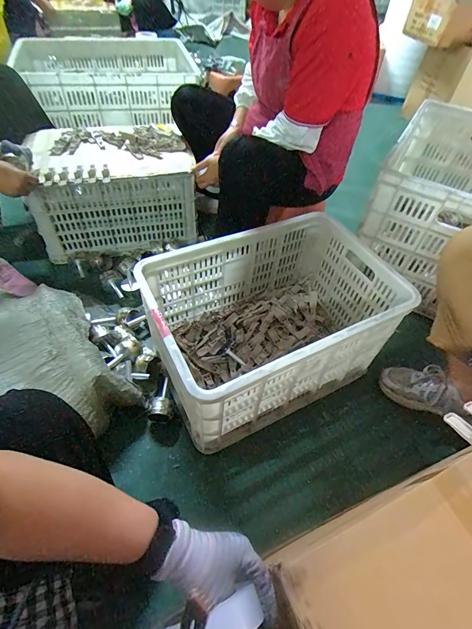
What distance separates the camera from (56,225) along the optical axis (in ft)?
3.70

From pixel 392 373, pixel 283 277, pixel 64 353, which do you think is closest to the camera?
pixel 64 353

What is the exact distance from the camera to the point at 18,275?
106.1 cm

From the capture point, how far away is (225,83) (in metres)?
2.04

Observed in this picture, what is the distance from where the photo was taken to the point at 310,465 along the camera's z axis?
2.543ft

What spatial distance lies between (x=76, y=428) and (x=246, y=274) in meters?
0.60

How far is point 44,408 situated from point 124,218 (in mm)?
879

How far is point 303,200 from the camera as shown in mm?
1058

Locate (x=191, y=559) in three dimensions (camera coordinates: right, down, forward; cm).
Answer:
(-4.8, 26.5, 35.8)

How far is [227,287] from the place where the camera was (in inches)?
36.14

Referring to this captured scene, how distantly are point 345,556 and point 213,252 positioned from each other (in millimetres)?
628

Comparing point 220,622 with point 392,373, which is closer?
point 220,622

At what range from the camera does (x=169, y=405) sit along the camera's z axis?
780 millimetres

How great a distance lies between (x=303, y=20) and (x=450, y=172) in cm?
96.2

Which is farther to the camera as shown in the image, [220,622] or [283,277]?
[283,277]

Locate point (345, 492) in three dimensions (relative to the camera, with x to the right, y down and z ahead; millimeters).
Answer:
(243, 395, 731)

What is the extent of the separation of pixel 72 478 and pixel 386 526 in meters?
0.36

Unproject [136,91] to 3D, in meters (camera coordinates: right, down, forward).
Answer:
(-0.394, -0.885, 1.308)

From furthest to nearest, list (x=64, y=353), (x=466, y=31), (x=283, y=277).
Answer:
(x=466, y=31)
(x=283, y=277)
(x=64, y=353)

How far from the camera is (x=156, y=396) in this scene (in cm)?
79.9

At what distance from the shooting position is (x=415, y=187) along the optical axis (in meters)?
0.86

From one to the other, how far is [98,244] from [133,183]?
0.925ft

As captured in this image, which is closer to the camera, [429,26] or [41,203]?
[41,203]
